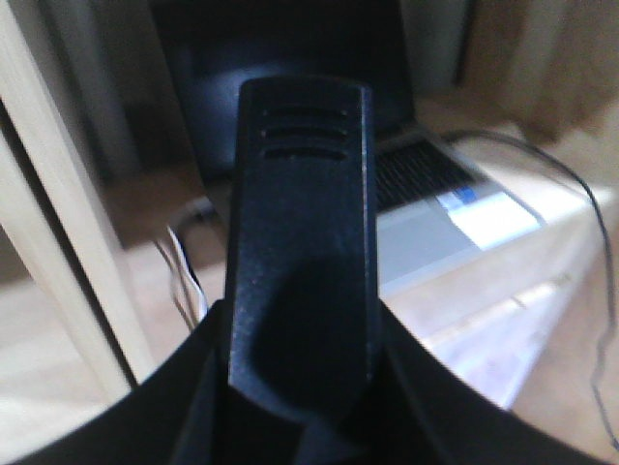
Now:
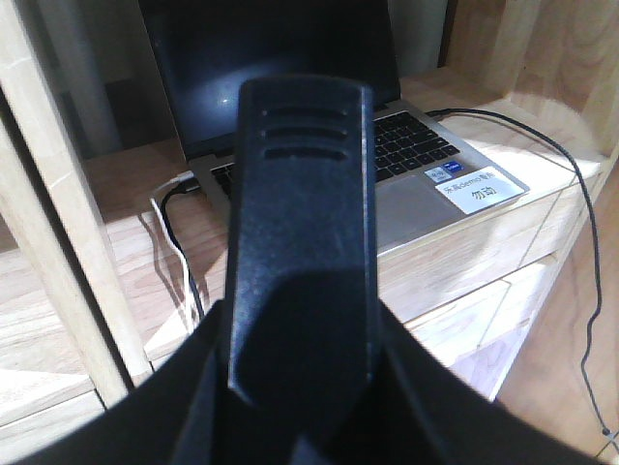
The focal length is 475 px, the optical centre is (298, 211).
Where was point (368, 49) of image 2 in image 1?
[381, 72]
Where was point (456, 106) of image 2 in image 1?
[471, 128]
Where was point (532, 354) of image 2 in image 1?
[544, 366]
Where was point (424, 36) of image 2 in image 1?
[438, 49]
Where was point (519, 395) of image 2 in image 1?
[532, 406]
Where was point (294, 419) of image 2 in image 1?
moved
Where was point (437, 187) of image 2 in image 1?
[449, 213]
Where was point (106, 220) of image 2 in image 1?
[124, 248]
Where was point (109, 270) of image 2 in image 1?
[130, 315]
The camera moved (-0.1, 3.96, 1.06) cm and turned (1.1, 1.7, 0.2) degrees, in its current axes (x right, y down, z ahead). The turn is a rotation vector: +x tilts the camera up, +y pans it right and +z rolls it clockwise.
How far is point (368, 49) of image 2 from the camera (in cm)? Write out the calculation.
In image 1: (381, 72)
Lens distortion: small
Corrected for the turn = (381, 72) rotated by (-1.1, -1.7, -0.2) degrees = (366, 82)
Shift in y = 82 − 49 = 33 px
Pixels from centre = 82 − 211 = -129 px
Depth = (focal length × move down − pixels from centre × move ahead) / shift = (475 × 3.96 − (-129) × 1.06) / 33 = (1881 − (-136.74)) / 33 = 2017.74 / 33 = 61.1 cm
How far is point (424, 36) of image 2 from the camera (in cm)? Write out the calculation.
In image 1: (438, 49)
Lens distortion: small
Corrected for the turn = (438, 49) rotated by (-1.1, -1.7, -0.2) degrees = (421, 60)
Shift in y = 60 − 36 = 24 px
Pixels from centre = 60 − 211 = -151 px
Depth = (focal length × move down − pixels from centre × move ahead) / shift = (475 × 3.96 − (-151) × 1.06) / 24 = (1881 − (-160.06)) / 24 = 2041.06 / 24 = 85.0 cm
